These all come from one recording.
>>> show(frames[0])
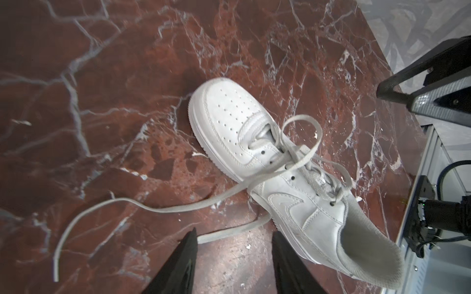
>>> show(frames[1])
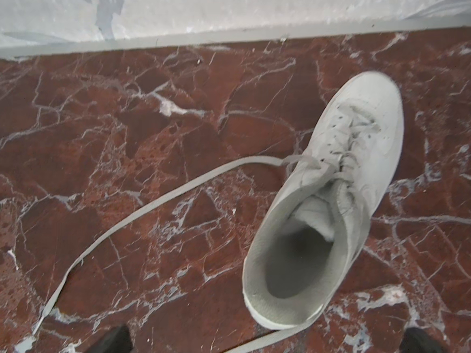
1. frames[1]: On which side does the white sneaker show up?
right
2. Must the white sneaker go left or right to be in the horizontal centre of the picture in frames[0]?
left
